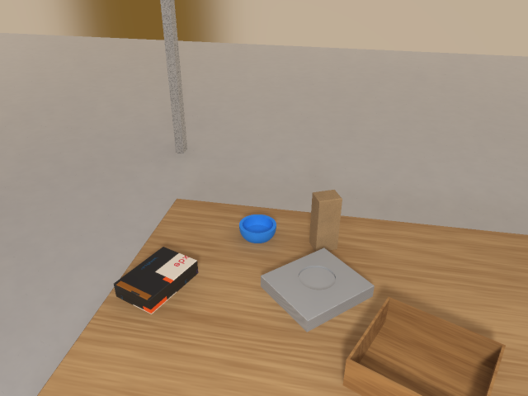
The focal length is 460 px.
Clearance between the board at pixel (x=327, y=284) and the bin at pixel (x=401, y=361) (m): 0.034
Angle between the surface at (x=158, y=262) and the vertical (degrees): 90
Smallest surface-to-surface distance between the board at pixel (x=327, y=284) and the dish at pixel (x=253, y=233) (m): 0.064
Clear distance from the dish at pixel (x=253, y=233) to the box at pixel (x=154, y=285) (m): 0.084
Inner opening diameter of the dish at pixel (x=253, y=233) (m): 0.042
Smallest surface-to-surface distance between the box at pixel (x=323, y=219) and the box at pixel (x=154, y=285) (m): 0.153
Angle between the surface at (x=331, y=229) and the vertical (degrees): 0
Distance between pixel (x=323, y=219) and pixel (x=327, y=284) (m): 0.087
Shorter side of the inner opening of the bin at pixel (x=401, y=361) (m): 0.093
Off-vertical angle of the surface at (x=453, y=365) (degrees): 90
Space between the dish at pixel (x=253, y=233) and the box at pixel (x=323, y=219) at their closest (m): 0.046
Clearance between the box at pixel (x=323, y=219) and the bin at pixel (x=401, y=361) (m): 0.131
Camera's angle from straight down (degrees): 60
